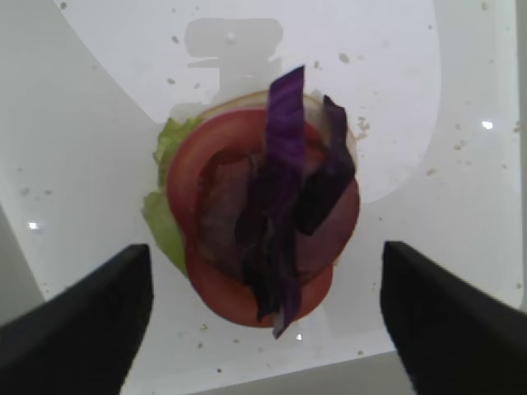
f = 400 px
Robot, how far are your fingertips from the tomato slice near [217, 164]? About 0.044 meters straight-line.
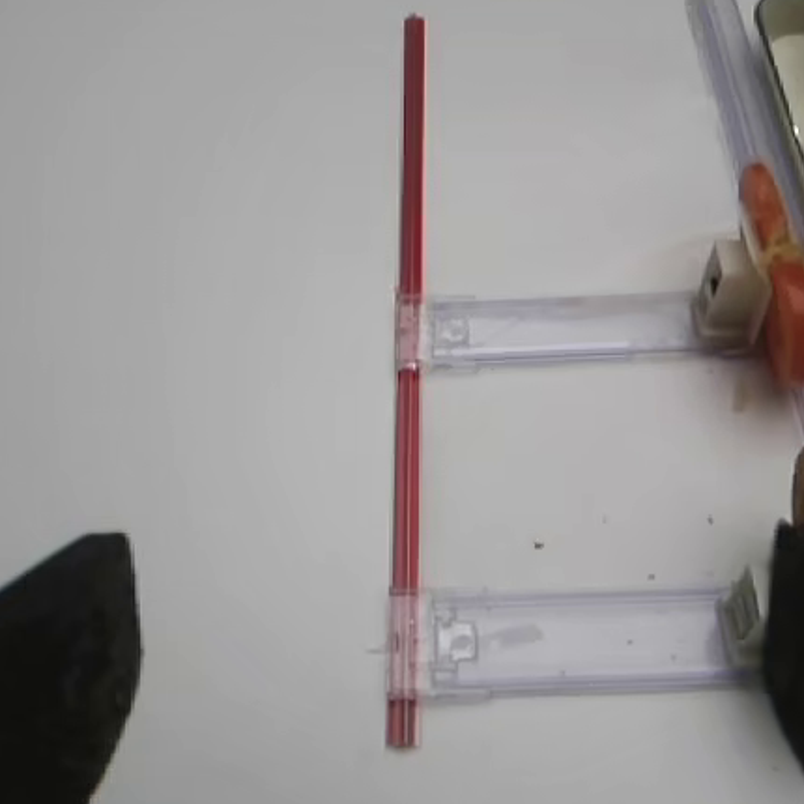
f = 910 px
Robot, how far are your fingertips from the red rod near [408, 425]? About 0.262 meters straight-line.
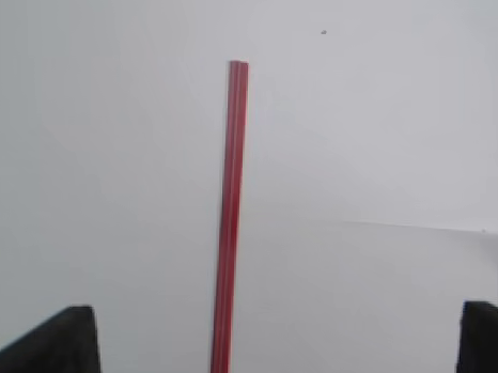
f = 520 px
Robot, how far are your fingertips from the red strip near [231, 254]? About 0.183 meters straight-line.
